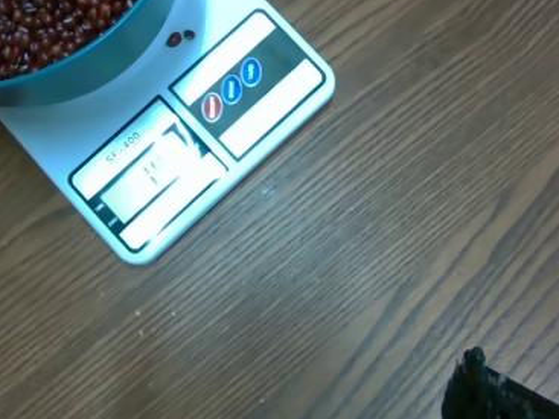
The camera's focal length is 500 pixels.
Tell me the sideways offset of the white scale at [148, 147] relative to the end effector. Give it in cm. About 3.8 cm left, I think.
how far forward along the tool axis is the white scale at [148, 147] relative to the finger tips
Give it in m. Looks like 0.182 m.
